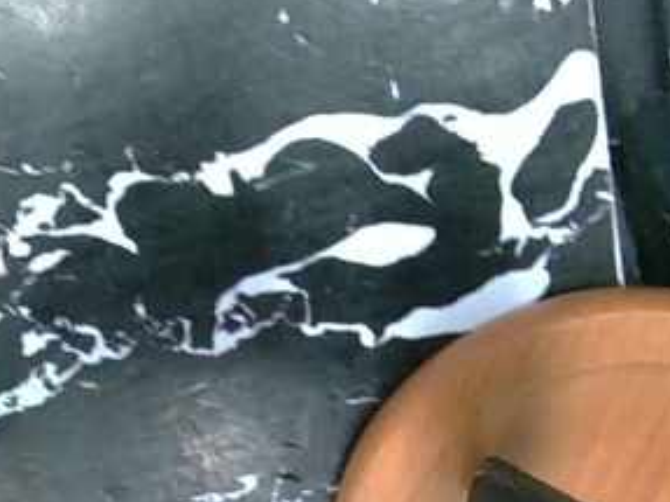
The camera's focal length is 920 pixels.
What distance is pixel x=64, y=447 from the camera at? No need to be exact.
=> 15 centimetres
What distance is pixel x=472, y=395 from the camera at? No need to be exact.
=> 15 centimetres
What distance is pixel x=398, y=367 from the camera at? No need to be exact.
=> 15 centimetres
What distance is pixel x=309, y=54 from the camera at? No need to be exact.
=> 13 centimetres
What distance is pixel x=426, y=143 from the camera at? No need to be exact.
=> 14 centimetres
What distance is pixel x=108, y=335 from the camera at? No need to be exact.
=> 14 centimetres
